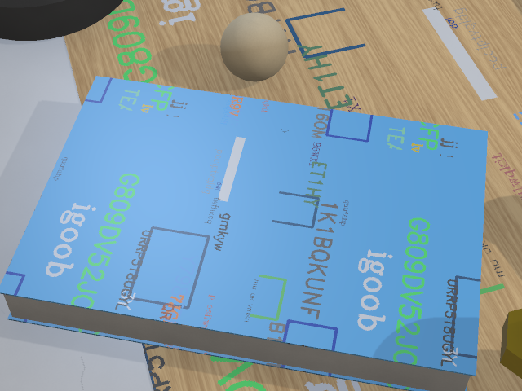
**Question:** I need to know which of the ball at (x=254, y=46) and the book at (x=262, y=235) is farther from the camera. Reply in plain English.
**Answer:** That's the ball.

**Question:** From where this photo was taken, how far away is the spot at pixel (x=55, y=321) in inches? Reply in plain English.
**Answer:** 17.9 inches from the camera.

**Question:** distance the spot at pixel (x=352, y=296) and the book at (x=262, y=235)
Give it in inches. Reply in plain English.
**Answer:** approx 2.3 inches

